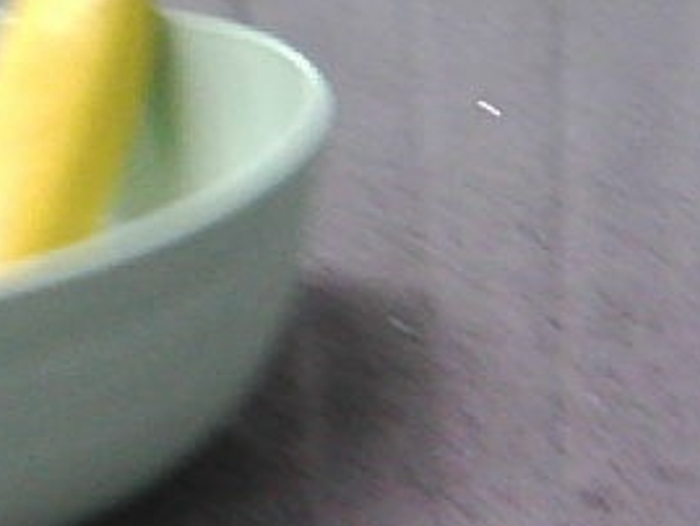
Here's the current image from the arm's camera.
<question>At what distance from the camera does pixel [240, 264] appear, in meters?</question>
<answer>Its depth is about 0.266 meters.</answer>
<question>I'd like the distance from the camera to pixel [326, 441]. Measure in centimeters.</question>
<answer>Roughly 34.3 centimeters.</answer>
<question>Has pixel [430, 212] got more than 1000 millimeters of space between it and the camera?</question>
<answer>No.</answer>
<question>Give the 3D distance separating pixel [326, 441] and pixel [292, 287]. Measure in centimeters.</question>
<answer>I'd say 5.6 centimeters.</answer>
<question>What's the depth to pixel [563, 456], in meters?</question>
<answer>Pixel [563, 456] sits about 0.328 meters away.</answer>
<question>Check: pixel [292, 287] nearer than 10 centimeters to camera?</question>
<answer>No.</answer>
